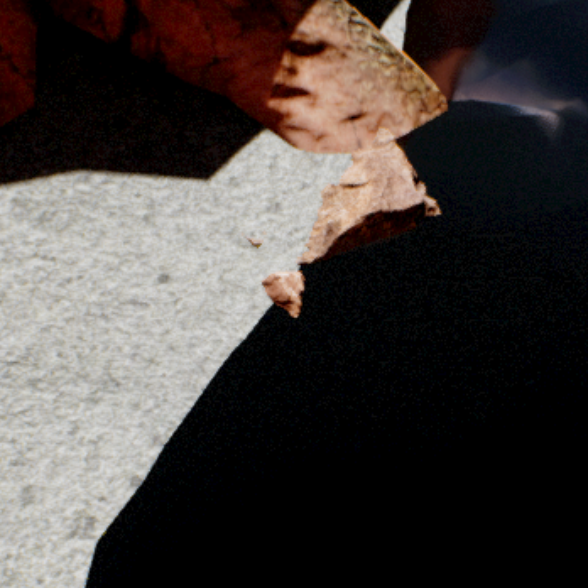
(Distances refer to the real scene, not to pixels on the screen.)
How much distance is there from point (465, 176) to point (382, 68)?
120 inches

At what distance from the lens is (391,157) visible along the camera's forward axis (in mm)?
10728

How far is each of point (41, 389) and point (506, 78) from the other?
11.0 metres

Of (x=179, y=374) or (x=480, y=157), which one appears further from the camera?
(x=480, y=157)

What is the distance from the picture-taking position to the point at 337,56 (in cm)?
1172

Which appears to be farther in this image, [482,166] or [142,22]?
[142,22]

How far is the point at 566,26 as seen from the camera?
13104 mm

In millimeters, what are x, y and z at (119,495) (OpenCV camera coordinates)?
(-2298, 2773, 7489)

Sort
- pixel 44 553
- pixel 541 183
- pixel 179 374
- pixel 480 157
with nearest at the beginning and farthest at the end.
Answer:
pixel 44 553
pixel 179 374
pixel 541 183
pixel 480 157

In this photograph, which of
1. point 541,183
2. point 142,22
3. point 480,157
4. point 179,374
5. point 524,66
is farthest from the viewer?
point 524,66

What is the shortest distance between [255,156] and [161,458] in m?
5.86

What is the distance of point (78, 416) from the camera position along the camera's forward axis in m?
8.04

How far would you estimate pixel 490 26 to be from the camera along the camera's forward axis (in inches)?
534

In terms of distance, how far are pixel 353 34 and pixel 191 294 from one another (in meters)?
6.65

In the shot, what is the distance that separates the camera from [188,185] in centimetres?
1029

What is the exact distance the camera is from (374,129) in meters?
11.4

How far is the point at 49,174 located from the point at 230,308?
361cm

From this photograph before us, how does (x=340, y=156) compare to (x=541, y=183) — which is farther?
(x=340, y=156)

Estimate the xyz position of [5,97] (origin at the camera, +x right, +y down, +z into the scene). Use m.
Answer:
(-4.51, -3.05, 10.40)

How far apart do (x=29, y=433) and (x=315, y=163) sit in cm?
673

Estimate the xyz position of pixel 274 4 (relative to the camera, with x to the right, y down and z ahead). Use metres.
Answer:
(-0.21, -5.58, 11.91)

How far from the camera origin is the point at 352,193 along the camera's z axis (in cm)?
1041

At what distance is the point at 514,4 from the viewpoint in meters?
14.1
